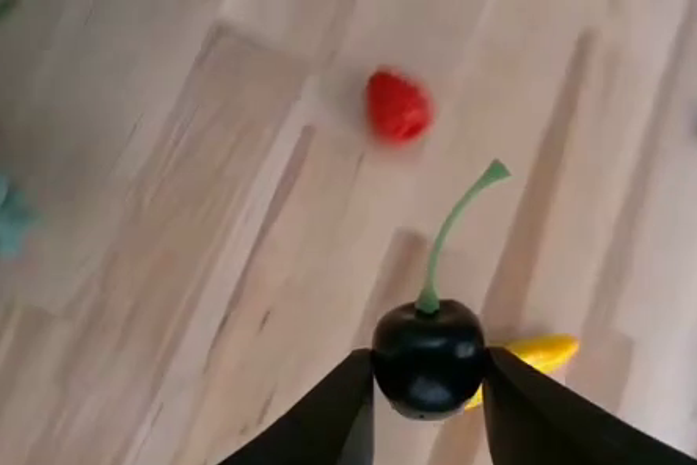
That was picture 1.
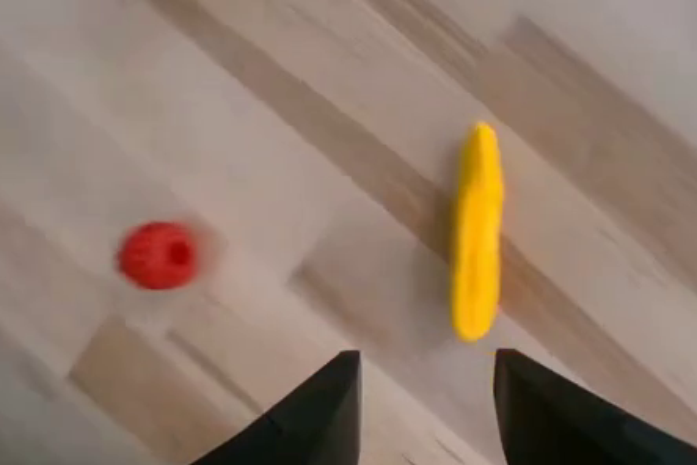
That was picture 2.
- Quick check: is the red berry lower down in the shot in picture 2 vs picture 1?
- yes
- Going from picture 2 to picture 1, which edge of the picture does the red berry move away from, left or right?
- left
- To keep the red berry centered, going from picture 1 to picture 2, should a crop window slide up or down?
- down
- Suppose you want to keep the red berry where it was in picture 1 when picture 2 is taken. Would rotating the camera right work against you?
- yes
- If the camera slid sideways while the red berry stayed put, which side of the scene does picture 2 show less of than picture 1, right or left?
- left
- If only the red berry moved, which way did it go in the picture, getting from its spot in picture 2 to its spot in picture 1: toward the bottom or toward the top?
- toward the top
